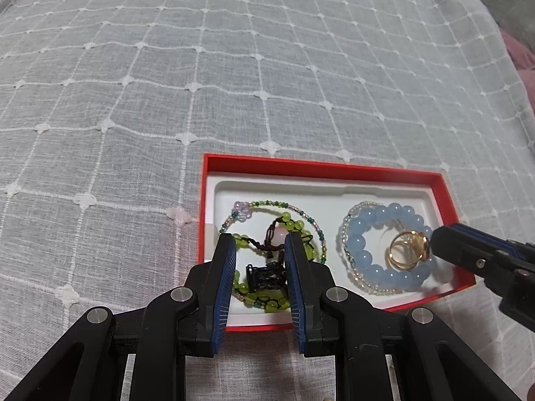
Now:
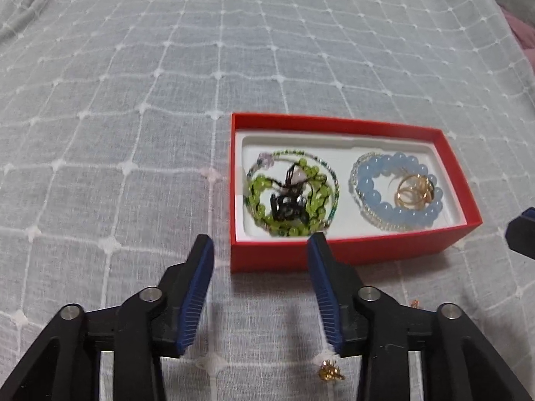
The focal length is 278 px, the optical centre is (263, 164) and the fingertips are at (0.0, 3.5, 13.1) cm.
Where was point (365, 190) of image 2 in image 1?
[354, 251]
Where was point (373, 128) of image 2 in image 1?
[367, 174]
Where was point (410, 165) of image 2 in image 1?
[405, 216]
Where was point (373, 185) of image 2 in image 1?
[364, 244]
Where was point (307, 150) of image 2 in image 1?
[292, 201]
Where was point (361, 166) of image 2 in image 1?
[352, 221]
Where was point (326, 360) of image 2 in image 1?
out of view
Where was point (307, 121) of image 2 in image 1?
[294, 165]
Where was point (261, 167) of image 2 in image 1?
[237, 220]
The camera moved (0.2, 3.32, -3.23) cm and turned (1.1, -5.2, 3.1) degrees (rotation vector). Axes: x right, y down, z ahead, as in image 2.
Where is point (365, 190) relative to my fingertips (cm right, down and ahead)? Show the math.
In image 1: (354, 251)
Lens distortion: small
With the camera's turn undone = (354, 251) rotated by (-1.1, 5.2, -3.1) degrees = (389, 254)
Shift in y = 254 - 190 = 64 px
Pixels from centre = 254 - 164 = 90 px
Depth = (focal length * move down - pixels from centre * move ahead) / shift = (278 * 3.32 - 90 * (-3.23)) / 64 = (922.96 - (-290.7)) / 64 = 1213.66 / 64 = 19.0 cm
Right of the camera ~ 7.3 cm
Down from the camera ~ 1.9 cm
Offset = (right, down, depth) - fingertips = (7.3, 1.9, 19.0) - (0.0, 3.5, 13.1) = (7.3, -1.6, 5.9) cm
Would closing now pinch that exact spot? no
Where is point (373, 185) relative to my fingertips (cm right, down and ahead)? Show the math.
In image 1: (364, 244)
Lens distortion: small
With the camera's turn undone = (364, 244) rotated by (-1.1, 5.2, -3.1) degrees = (399, 247)
Shift in y = 247 - 185 = 62 px
Pixels from centre = 247 - 164 = 83 px
Depth = (focal length * move down - pixels from centre * move ahead) / shift = (278 * 3.32 - 83 * (-3.23)) / 62 = (922.96 - (-268.09)) / 62 = 1191.05 / 62 = 19.2 cm
Right of the camera ~ 8.0 cm
Down from the camera ~ 1.6 cm
Offset = (right, down, depth) - fingertips = (8.0, 1.6, 19.2) - (0.0, 3.5, 13.1) = (8.0, -1.9, 6.1) cm
Would closing now pinch that exact spot? no
